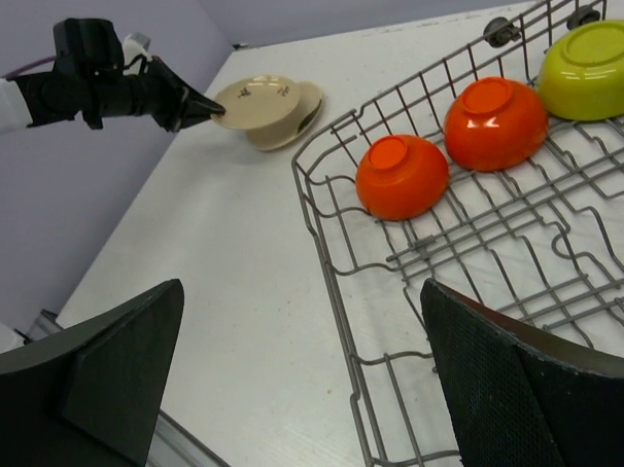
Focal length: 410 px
[request] Would cropping away the left half of the photo leave the yellow-green bowl at (581, 75) in it?
[reply] yes
[request] If the robot grabbed at the view's centre and missed the yellow-green bowl at (581, 75), on which side of the yellow-green bowl at (581, 75) did that attempt land, left or right?
[reply] left
